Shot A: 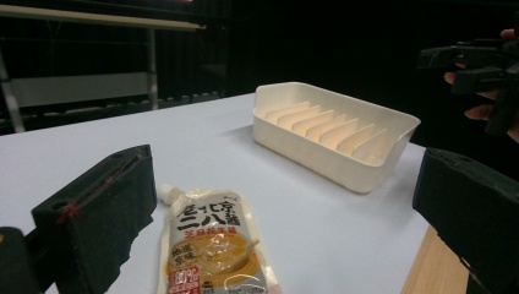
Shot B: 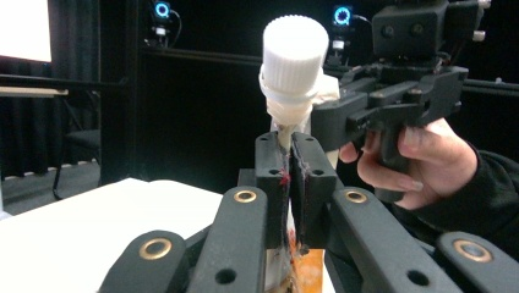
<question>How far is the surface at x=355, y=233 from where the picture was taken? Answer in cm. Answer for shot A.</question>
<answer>Approx. 29.1 cm.</answer>
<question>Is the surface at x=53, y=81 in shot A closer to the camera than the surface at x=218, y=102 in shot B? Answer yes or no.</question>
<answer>No.</answer>
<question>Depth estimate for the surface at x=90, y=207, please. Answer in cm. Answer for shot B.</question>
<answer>Approx. 46.9 cm.</answer>
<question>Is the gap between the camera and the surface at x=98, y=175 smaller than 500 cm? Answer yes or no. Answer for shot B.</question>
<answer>Yes.</answer>
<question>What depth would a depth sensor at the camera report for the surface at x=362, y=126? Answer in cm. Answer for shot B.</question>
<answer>Approx. 14.3 cm.</answer>
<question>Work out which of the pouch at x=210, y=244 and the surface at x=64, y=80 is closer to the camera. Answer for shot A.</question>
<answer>The pouch at x=210, y=244.</answer>
